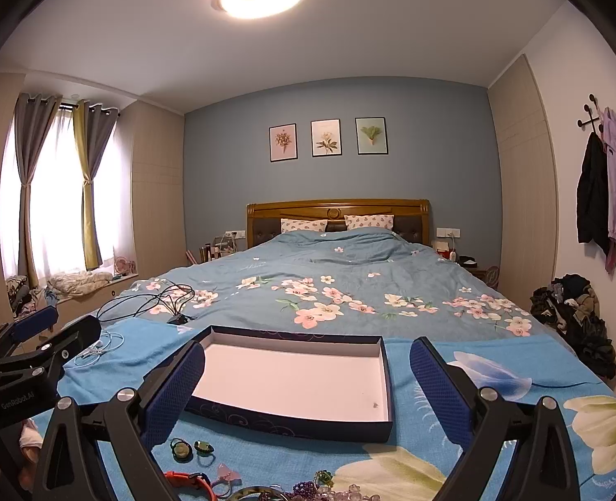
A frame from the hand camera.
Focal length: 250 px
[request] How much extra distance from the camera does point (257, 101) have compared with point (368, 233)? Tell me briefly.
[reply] The additional distance from the camera to point (257, 101), beyond point (368, 233), is 44 centimetres.
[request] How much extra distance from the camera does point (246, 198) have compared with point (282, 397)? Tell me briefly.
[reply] The additional distance from the camera to point (246, 198), beyond point (282, 397), is 236 centimetres.
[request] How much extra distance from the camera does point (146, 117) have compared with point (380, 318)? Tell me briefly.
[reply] The additional distance from the camera to point (146, 117), beyond point (380, 318), is 141 centimetres.
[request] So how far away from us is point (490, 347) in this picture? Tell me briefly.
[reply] Point (490, 347) has a depth from the camera of 32 centimetres.
